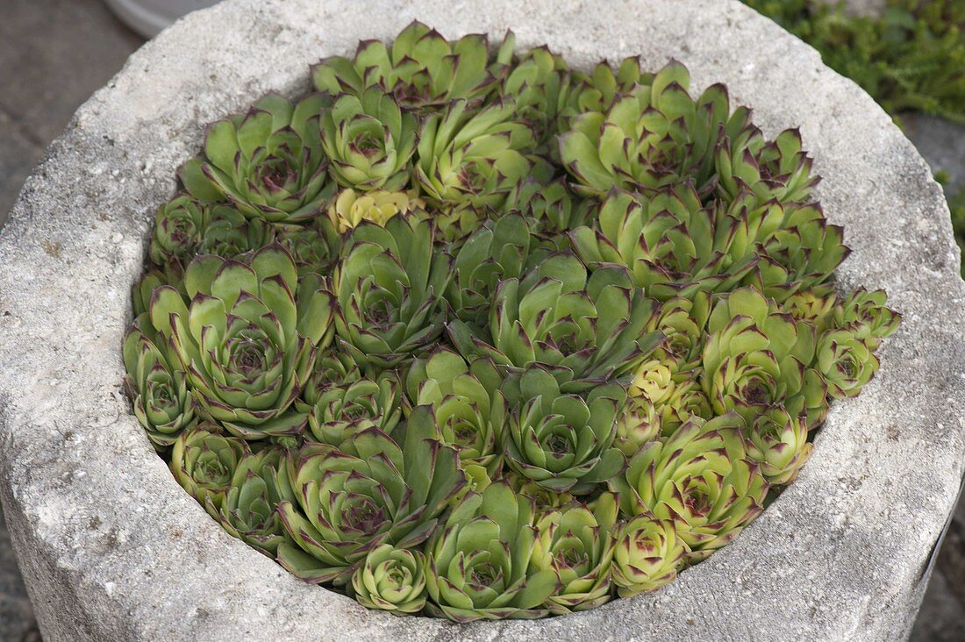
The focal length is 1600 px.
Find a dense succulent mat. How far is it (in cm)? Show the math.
Pixel: (494, 324)
Edges: (129, 336), (894, 313)
Apparent size = sqrt((894 - 129)**2 + (336 - 313)**2) = 765 px
Actual size ~ 35.0 cm
Distance from the camera = focal length * actual size / apparent size = 1600 * 35.0 / 765 = 73.2 cm
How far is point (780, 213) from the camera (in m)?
0.769
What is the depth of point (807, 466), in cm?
72.0
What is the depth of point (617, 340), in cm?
72.0
